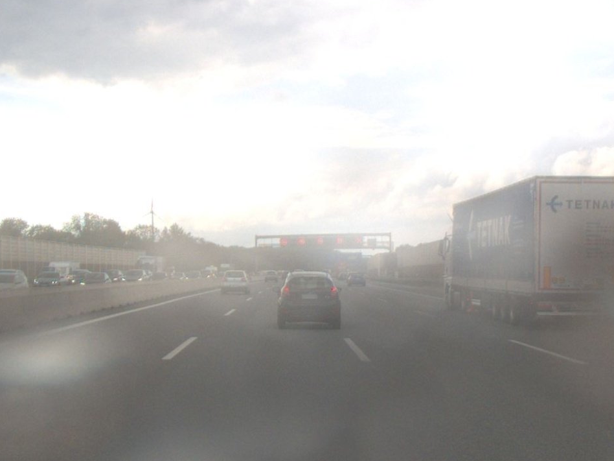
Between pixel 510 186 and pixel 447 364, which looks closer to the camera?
pixel 447 364

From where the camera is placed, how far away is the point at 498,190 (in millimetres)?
33264

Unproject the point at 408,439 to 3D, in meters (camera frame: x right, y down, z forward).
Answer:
(0.93, 1.83, 9.59)

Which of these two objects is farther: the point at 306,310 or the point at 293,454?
the point at 306,310

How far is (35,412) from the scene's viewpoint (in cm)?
1117

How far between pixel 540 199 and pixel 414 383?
47.2 feet

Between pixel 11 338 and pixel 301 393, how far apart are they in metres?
12.4

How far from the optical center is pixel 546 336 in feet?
80.2

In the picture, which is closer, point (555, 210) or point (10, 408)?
point (10, 408)

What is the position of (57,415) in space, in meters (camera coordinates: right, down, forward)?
(-2.62, 1.86, 10.95)

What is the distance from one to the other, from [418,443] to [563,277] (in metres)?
18.6

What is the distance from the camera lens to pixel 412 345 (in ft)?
70.7

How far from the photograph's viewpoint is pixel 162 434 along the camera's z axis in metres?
9.70

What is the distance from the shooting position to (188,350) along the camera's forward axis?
2003 cm

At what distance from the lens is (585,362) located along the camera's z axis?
1776cm

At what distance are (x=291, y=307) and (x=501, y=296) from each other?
31.2 ft

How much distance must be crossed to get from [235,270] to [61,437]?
5579 centimetres

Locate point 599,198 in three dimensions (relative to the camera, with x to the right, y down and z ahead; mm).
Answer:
(7604, -779, 27250)

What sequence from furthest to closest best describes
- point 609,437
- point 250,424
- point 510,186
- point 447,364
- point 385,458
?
1. point 510,186
2. point 447,364
3. point 250,424
4. point 609,437
5. point 385,458

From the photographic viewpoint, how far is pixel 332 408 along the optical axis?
11.5 meters

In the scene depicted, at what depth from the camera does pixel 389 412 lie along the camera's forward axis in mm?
11153

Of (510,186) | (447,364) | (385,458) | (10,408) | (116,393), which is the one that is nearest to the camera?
(385,458)

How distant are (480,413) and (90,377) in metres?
6.09
